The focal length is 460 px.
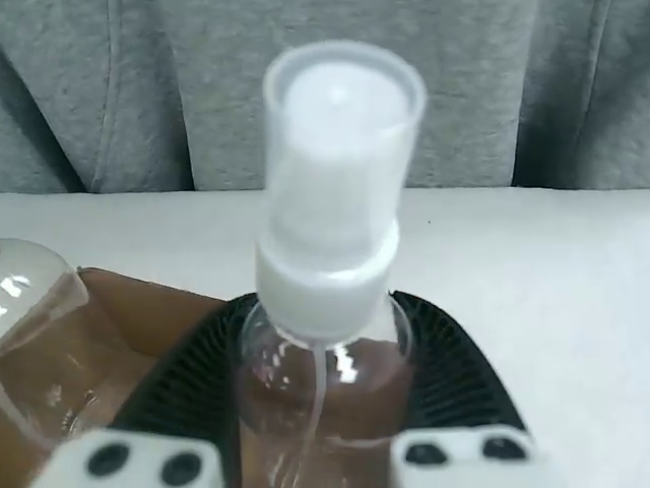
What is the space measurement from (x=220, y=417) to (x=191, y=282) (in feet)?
0.548

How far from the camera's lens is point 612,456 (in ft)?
0.550

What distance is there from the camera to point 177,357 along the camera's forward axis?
0.334ft

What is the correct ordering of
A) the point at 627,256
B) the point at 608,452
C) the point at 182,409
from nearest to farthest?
the point at 182,409, the point at 608,452, the point at 627,256

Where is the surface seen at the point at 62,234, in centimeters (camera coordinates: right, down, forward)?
(-17.0, -0.6, 28.7)

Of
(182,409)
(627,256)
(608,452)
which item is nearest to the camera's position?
(182,409)

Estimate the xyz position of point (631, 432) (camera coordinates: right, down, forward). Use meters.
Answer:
(0.113, 0.072, 0.174)

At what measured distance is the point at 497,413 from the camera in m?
0.084

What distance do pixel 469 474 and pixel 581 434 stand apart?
0.432 feet

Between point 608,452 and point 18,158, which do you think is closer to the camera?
point 608,452

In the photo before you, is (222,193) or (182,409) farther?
(222,193)

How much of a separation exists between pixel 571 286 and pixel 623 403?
2.46 inches

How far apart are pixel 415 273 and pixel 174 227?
0.150 m

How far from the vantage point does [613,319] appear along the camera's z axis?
0.212 m

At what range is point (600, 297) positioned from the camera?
0.728 feet

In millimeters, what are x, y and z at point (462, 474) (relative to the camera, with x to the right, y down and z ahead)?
(20, 36, 71)

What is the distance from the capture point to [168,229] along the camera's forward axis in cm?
28.2

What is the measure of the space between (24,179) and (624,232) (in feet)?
1.238

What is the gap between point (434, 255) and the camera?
24.9cm

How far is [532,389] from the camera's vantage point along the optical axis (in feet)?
0.621

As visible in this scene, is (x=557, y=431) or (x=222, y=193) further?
(x=222, y=193)

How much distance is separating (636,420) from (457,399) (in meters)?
0.134

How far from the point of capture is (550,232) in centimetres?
25.8
